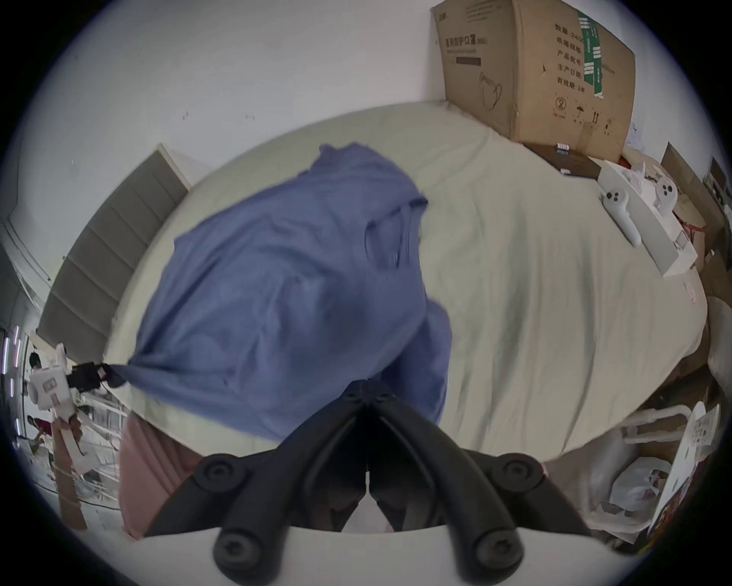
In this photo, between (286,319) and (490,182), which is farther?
(490,182)

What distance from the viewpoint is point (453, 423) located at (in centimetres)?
15.7

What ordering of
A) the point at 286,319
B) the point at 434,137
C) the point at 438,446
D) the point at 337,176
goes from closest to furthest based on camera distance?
the point at 438,446 < the point at 286,319 < the point at 337,176 < the point at 434,137

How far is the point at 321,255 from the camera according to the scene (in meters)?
0.270

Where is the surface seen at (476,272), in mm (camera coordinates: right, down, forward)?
(125, -24, 224)

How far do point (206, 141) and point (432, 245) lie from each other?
1290mm

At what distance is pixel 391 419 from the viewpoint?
0.231 feet

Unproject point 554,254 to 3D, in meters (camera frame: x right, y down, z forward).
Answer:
(0.246, -0.051, 0.208)

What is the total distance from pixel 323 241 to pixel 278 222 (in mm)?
116

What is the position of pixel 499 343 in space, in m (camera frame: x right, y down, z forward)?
(0.129, 0.048, 0.180)

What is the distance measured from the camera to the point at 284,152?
1.996ft

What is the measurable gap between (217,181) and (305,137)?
1.361ft

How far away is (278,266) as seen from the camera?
0.281 meters

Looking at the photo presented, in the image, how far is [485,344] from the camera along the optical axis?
0.184m

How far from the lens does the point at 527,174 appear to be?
296mm

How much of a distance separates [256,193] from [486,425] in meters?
0.590

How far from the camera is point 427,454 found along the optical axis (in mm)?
52

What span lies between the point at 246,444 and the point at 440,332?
24.6cm

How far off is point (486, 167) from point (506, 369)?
36.0 cm

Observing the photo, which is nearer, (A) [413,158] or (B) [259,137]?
(A) [413,158]

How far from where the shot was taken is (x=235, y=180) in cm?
59.8

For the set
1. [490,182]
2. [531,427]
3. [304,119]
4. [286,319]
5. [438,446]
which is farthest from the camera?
[304,119]

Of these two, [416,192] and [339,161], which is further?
[339,161]
